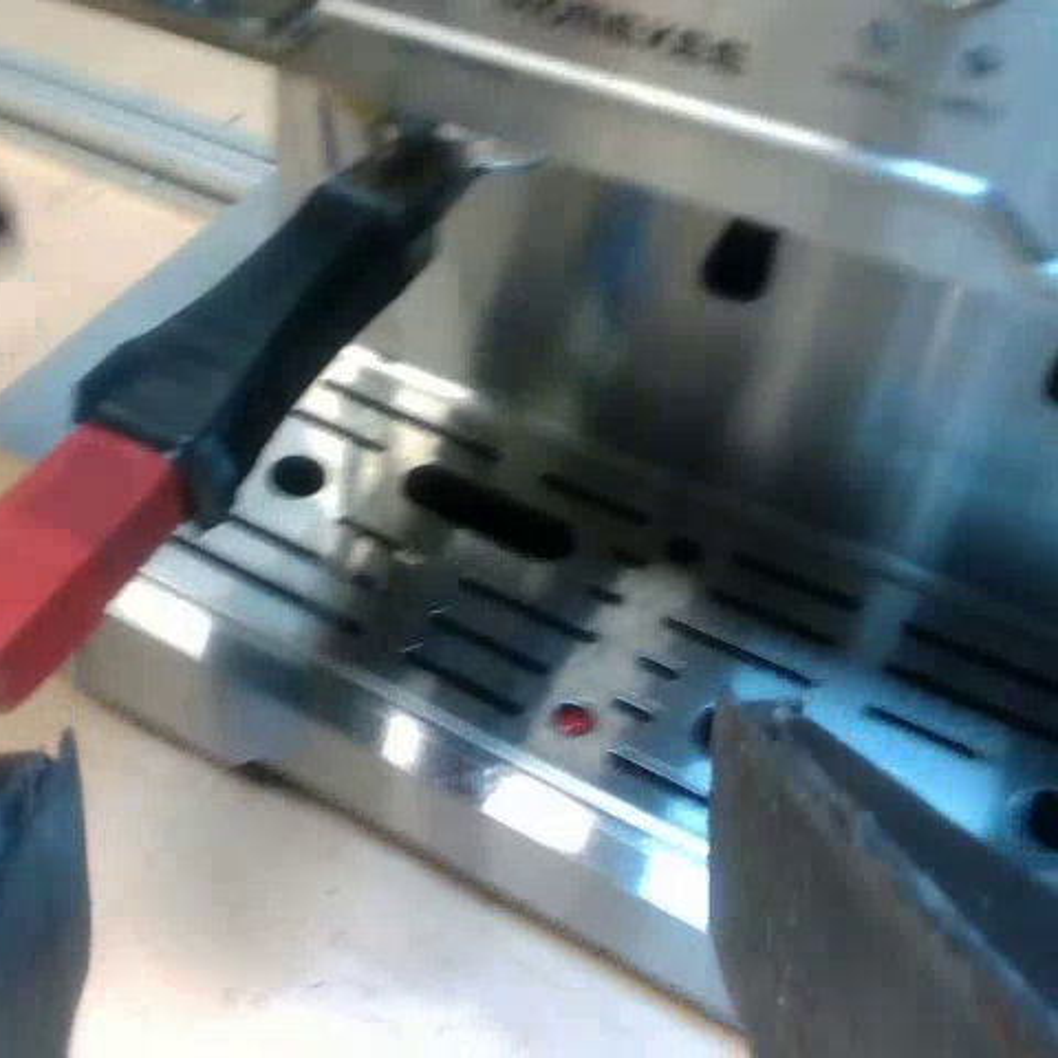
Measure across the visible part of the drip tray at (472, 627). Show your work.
Actual span ~ 13.2 cm
Edges: (502, 892), (707, 494)
Span in the image = sqrt((707 - 502)**2 + (892 - 494)**2) = 448 px
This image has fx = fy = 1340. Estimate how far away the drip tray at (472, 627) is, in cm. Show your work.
Depth = focal length * actual span / span in the image = 1340 * 13.2 / 448 = 39.5 cm
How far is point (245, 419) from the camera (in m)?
0.232
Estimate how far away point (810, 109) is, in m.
0.193
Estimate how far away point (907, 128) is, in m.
0.187
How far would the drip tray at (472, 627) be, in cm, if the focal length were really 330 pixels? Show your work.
Depth = focal length * actual span / span in the image = 330 * 13.2 / 448 = 9.7 cm
